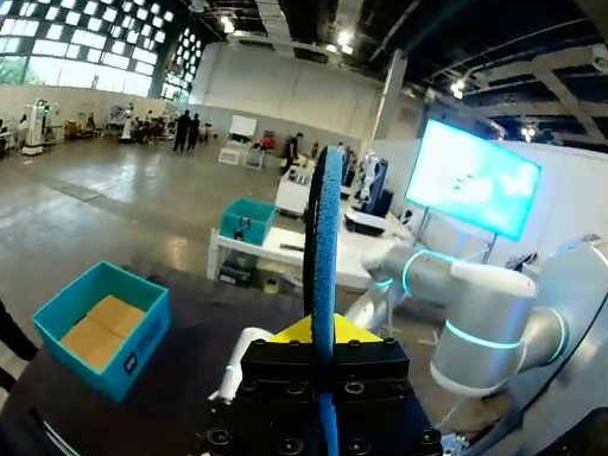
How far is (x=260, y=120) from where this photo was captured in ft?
25.800

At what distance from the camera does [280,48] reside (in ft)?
23.616

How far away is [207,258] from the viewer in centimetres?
265.6

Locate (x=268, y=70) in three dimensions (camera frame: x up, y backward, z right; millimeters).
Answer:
(5501, -7552, -1348)

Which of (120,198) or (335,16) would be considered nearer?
(120,198)

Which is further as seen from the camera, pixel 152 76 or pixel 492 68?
pixel 152 76

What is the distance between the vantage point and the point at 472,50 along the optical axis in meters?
4.264

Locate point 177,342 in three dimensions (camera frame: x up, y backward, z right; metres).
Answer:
(-0.351, -0.646, -0.395)

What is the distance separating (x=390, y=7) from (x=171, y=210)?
6866mm

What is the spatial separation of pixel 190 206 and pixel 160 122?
20.020ft

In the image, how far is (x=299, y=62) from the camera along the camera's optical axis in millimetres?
7328

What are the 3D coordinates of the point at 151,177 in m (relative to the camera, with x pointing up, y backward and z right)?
(1.031, -4.571, -3.274)

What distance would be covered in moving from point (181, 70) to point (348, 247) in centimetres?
921.5

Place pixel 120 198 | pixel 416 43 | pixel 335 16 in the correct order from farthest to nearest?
pixel 335 16, pixel 416 43, pixel 120 198

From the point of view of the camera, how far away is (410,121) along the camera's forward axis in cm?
715.3

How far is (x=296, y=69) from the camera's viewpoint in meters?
7.426

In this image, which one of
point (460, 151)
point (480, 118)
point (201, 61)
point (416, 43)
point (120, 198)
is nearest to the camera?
point (460, 151)

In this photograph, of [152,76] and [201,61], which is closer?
[152,76]

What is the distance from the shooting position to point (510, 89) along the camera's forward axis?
4.739m

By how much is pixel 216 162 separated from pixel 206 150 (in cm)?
100.0

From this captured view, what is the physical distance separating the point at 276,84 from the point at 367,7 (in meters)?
4.119

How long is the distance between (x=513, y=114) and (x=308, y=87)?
690.3 cm

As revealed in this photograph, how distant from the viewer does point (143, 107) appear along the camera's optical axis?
693.2cm
